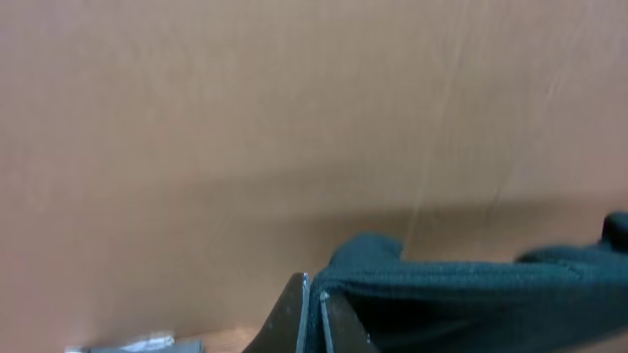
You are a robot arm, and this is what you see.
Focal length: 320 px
The actual distance between the spot at (x=43, y=125) and the spot at (x=137, y=273) is close to 24.5cm.
The z-distance from the camera to the spot at (x=378, y=22) is 26.5cm.
From the camera's viewpoint, the closer of the spot at (x=137, y=273) and the spot at (x=43, y=125) is the spot at (x=43, y=125).
